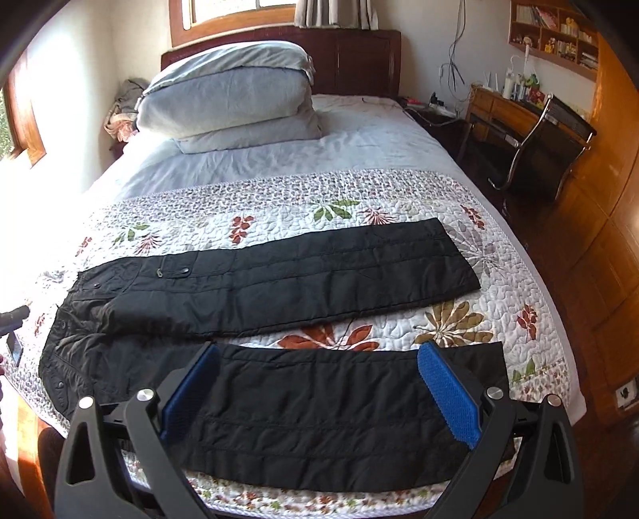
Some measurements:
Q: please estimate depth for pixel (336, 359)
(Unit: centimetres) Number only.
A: 33.4
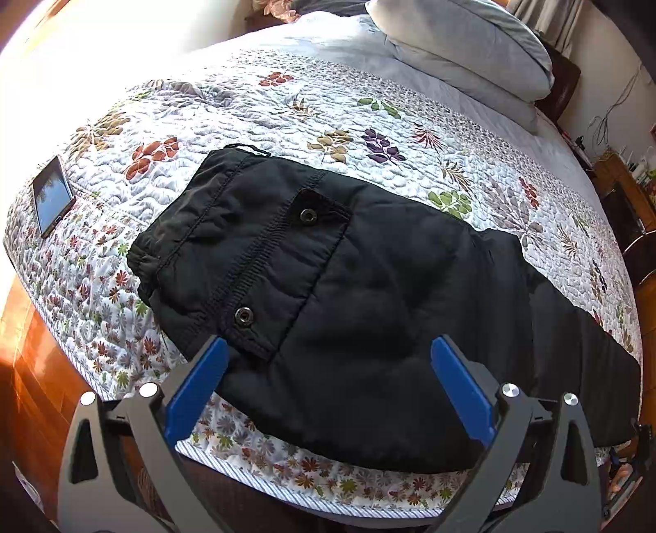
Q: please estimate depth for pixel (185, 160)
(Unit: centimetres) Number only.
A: 23.3
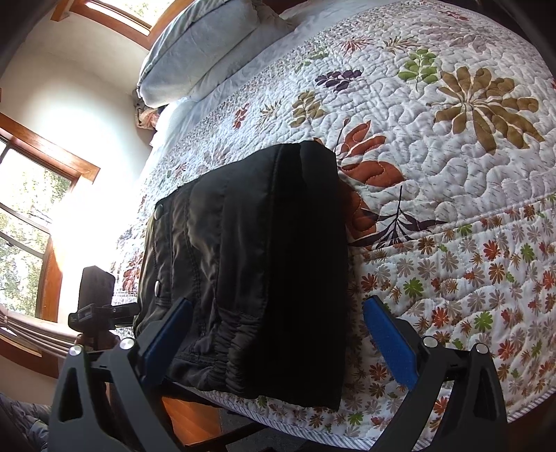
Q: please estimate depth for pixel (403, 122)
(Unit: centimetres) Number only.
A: 16.2
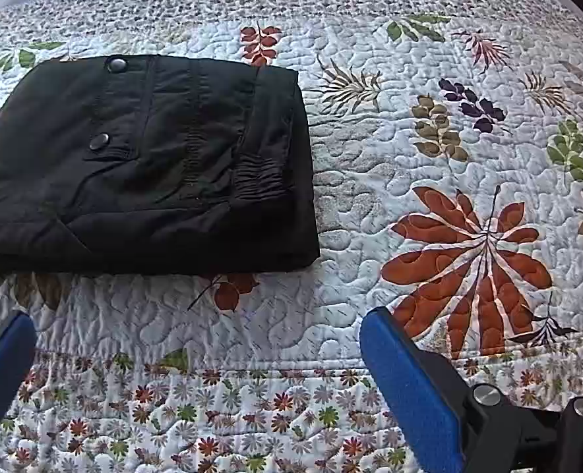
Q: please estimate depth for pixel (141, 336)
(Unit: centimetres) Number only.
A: 29.2
